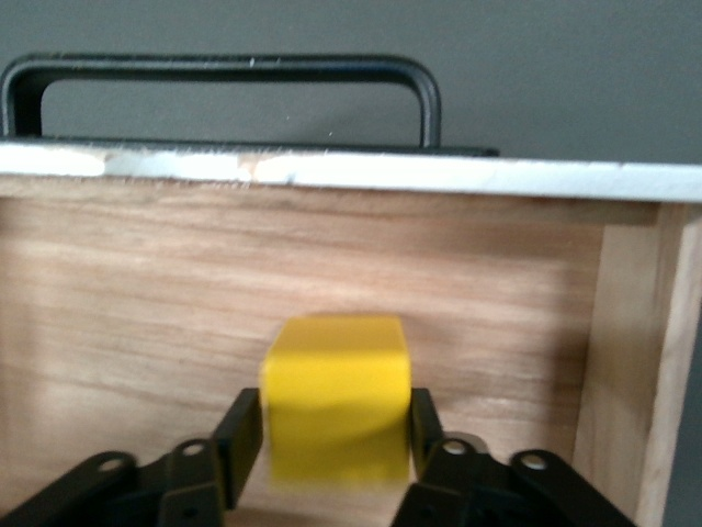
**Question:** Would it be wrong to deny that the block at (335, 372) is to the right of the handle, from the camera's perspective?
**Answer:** yes

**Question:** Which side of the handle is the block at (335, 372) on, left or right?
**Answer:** right

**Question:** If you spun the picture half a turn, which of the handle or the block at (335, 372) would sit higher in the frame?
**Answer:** the block

